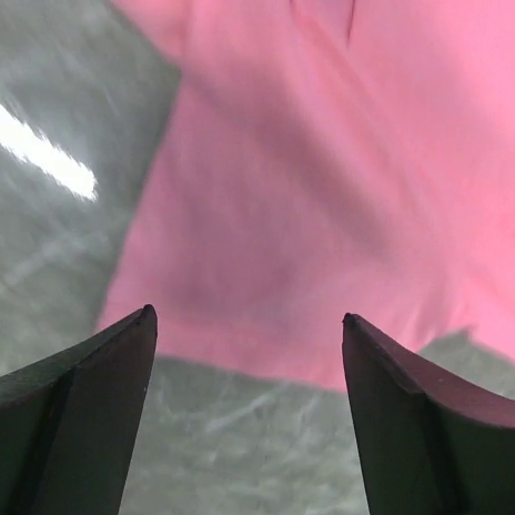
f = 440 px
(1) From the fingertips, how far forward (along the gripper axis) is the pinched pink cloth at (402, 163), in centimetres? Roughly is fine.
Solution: roughly 9 cm
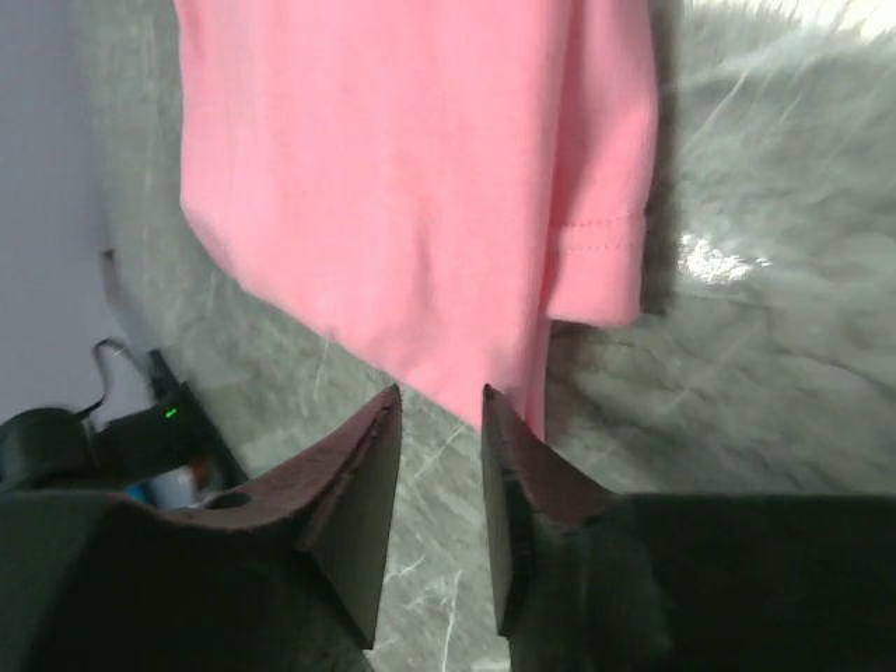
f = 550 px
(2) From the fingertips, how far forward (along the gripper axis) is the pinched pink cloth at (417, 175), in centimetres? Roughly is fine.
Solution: roughly 5 cm
